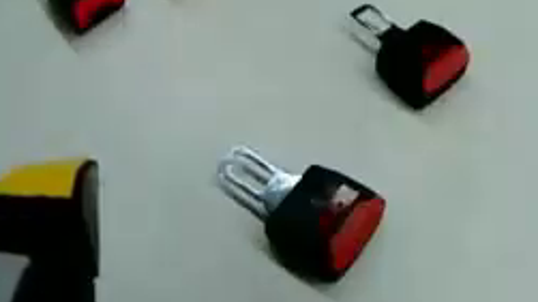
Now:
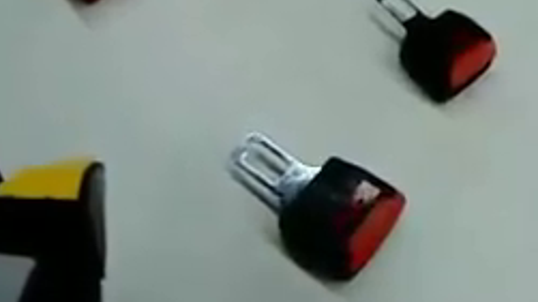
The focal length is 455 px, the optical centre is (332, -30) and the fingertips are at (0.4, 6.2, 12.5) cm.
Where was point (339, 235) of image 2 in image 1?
[322, 238]
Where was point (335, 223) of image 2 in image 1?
[317, 227]
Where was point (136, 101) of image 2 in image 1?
[127, 122]
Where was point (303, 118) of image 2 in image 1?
[285, 131]
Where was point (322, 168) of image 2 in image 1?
[303, 175]
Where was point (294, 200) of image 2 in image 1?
[278, 207]
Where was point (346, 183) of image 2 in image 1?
[325, 188]
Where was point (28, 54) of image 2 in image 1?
[24, 84]
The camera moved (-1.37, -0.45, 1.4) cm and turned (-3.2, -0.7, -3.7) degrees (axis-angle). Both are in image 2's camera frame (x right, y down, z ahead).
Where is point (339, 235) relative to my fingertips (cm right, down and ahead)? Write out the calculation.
Match in image 1: (322, 238)
Lens distortion: large, but it mostly cancels out here
Corrected for the turn = (322, 238) rotated by (3.2, 0.7, 3.7) degrees = (312, 204)
Parallax in y = 204 - 235 = -31 px
Pixels from centre = 204 - (-30) = 234 px
Depth = (focal length * move down - pixels from centre * move ahead) / parallax = (455 * (-0.45) - 234 * 1.4) / (-31) = (-204.75 - 327.6) / (-31) = -532.35 / (-31) = 17.2 cm
Right of the camera ≈ 0.3 cm
Down from the camera ≈ 11.4 cm
Offset = (right, down, depth) - fingertips = (0.3, 11.4, 17.2) - (0.4, 6.2, 12.5) = (-0.1, 5.2, 4.7) cm
Between the fingers? no
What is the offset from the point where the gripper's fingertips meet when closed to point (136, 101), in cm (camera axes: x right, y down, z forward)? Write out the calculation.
Match in image 1: (127, 122)
Lens distortion: too large to triangulate
Depth by eye ≈ 24.5 cm
Right of the camera ≈ -11.7 cm
Down from the camera ≈ 7.8 cm
Offset = (right, down, depth) - fingertips = (-11.7, 7.8, 24.5) - (0.4, 6.2, 12.5) = (-12.1, 1.6, 12.0) cm
Between the fingers? no
